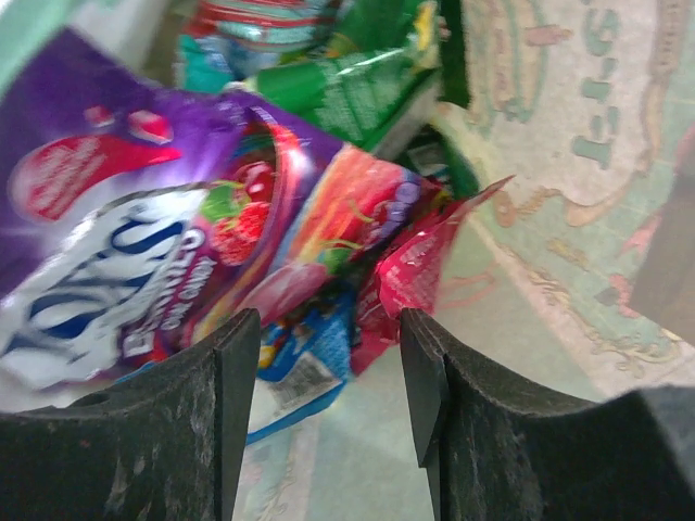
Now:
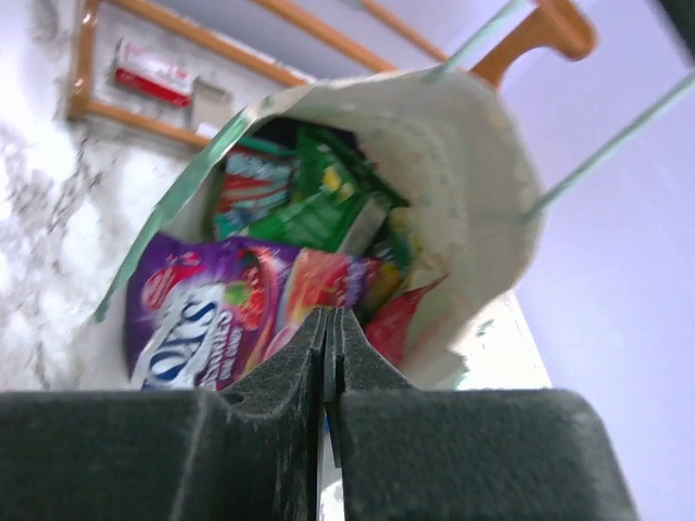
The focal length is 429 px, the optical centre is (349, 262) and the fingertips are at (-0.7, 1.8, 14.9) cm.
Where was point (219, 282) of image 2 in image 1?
[201, 186]
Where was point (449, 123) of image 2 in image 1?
out of view
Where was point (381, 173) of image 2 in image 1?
[470, 42]
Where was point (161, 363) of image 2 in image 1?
[53, 309]
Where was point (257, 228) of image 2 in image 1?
[275, 86]
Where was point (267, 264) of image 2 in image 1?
[288, 160]
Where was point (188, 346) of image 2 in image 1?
[115, 291]
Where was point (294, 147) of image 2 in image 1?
out of view
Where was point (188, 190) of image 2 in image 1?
out of view
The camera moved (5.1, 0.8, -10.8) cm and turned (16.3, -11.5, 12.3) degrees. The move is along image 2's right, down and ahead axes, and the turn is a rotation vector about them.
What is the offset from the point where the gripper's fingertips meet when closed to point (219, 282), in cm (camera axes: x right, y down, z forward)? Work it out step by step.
In image 1: (201, 186)
Lens distortion: small
With the camera's turn undone = (201, 186) rotated by (-16.3, 11.5, -12.3) degrees = (293, 332)
Parallax in x = 293 - 219 = 74 px
Pixels from centre = 293 - 349 = -56 px
Depth = (focal length * move right - pixels from centre * move ahead) / parallax = (429 * 5.1 - (-56) * (-10.8)) / 74 = (2187.9 - 604.8) / 74 = 1583.1 / 74 = 21.4 cm
Right of the camera = (x - centre x) * depth / focal length = (219 - 349) * 21.4 / 429 = -6.5 cm
Down from the camera = (y - centre y) * depth / focal length = (282 - 262) * 21.4 / 429 = 1.0 cm
From the fingertips = (right, down, depth) - fingertips = (-6.5, 1.0, 21.4) - (-0.7, 1.8, 14.9) = (-5.8, -0.8, 6.5) cm
Between the fingers? no
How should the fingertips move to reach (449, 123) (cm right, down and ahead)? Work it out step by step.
In image 1: out of view, so can't triangulate
Depth by eye ≈ 20.4 cm
Right of the camera = (x - centre x) * depth / focal length = (449 - 349) * 20.4 / 429 = 4.8 cm
Down from the camera = (y - centre y) * depth / focal length = (123 - 262) * 20.4 / 429 = -6.6 cm
From the fingertips = (right, down, depth) - fingertips = (4.8, -6.6, 20.4) - (-0.7, 1.8, 14.9) = (5.5, -8.4, 5.5) cm
Between the fingers? no
